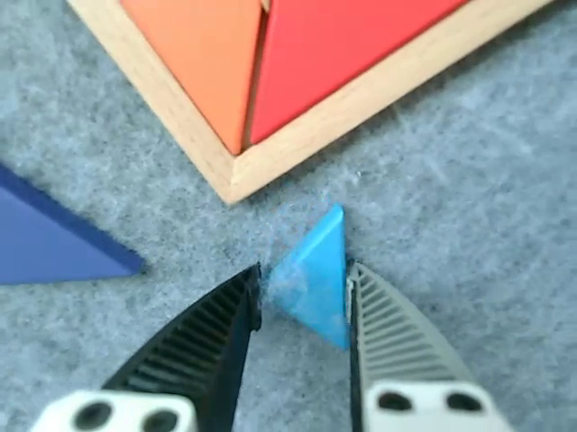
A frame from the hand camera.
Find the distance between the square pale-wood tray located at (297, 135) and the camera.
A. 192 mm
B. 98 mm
B
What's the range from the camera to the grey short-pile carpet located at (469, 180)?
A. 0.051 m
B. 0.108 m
B
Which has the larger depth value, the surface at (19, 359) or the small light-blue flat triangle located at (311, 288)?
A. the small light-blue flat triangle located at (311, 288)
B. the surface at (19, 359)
B
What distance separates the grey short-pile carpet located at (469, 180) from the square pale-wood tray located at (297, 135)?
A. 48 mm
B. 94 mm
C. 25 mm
A
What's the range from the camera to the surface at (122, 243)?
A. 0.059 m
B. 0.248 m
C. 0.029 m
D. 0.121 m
D
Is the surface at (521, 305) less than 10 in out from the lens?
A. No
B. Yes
B
